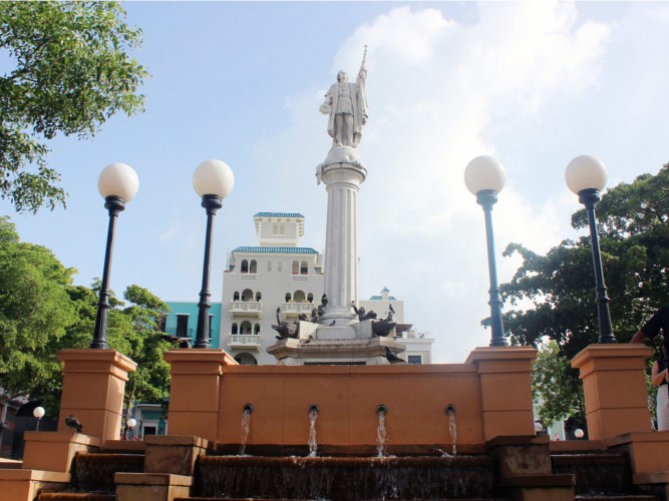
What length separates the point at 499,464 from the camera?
25.0 ft

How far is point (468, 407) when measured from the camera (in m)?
9.58

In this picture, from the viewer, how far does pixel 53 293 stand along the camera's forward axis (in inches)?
1242

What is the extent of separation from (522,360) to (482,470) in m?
2.17

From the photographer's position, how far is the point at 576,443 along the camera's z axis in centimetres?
902

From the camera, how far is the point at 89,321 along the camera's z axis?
3630 centimetres

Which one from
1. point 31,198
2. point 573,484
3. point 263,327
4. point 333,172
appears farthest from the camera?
point 263,327

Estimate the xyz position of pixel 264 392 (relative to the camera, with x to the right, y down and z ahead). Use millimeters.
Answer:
(-1076, 2177, 9842)

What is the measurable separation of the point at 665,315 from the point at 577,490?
2681mm

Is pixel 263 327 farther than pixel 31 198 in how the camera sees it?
Yes

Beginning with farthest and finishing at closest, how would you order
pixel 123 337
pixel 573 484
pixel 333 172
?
pixel 123 337 > pixel 333 172 > pixel 573 484

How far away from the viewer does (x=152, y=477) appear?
7084mm

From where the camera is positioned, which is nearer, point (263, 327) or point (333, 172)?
point (333, 172)

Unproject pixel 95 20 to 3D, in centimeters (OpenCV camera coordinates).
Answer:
(-459, -443, 1238)

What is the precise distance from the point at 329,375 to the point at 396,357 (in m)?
5.11

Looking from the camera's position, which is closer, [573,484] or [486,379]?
[573,484]

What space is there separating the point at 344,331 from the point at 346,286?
5.32 feet

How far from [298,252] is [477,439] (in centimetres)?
5028

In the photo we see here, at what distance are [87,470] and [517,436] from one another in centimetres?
565

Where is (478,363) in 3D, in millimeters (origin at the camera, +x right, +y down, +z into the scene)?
(2177, 1701, 9630)

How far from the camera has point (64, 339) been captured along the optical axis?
3409 cm

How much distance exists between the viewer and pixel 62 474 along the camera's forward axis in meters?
8.41

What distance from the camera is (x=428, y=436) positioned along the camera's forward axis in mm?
9530
